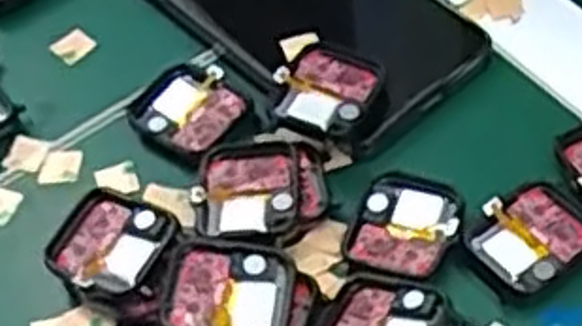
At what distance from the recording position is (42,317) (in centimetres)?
40.9

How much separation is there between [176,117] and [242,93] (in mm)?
28

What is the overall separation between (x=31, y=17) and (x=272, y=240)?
0.18 m

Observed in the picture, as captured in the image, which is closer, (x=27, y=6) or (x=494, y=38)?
(x=494, y=38)

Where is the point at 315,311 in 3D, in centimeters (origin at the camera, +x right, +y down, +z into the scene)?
(0.8, 5.1, 38.3)

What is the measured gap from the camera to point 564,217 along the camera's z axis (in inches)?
15.47

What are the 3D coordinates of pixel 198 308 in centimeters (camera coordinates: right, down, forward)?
(-3.1, 4.9, 37.8)

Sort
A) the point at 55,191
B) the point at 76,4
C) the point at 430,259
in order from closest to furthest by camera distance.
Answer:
the point at 430,259
the point at 55,191
the point at 76,4

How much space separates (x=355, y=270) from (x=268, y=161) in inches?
2.12

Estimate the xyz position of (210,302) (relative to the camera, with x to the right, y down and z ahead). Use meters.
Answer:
(-0.027, 0.047, 0.379)

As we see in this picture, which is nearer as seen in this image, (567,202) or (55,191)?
(567,202)

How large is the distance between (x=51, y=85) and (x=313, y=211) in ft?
0.45

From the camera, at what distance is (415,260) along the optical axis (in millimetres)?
391

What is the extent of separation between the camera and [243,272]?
38.6 centimetres

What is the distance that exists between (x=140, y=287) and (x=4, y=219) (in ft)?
0.27

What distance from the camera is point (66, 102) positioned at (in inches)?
18.51

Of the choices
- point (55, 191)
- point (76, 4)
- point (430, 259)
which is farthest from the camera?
point (76, 4)

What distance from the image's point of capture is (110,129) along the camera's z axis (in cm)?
45.9

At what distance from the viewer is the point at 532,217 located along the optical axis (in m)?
0.39

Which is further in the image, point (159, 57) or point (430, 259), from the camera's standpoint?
point (159, 57)

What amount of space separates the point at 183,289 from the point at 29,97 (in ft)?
0.46

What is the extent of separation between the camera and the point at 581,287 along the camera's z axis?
0.38 m

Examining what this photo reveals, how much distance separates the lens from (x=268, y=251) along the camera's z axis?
1.276 feet
